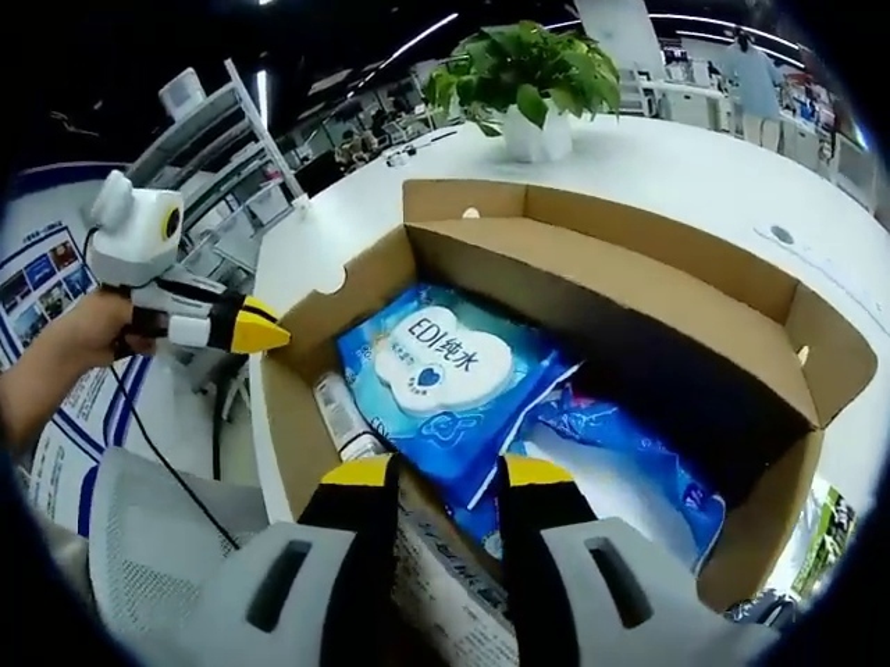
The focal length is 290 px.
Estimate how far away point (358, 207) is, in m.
0.697
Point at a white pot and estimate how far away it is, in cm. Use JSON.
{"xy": [530, 145], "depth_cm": 46.0}
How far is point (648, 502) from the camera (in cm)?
7.9
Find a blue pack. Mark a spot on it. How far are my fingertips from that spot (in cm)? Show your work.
Where the fingertips would meet: at (470, 448), depth ≈ 12.8 cm
Blue pack: at (447, 375), depth ≈ 17.1 cm
Forward = object depth − fingertip depth = 17.1 − 12.8 = 4.3 cm
Right of the fingertips ≈ -1.1 cm
Down from the fingertips ≈ -2.7 cm
Total distance = √(forward² + right² + down²) = √(4.3² + (-1.1)² + (-2.7)²) = 5.2 cm
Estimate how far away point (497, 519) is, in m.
0.105
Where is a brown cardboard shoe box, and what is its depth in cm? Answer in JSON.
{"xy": [693, 332], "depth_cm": 7.8}
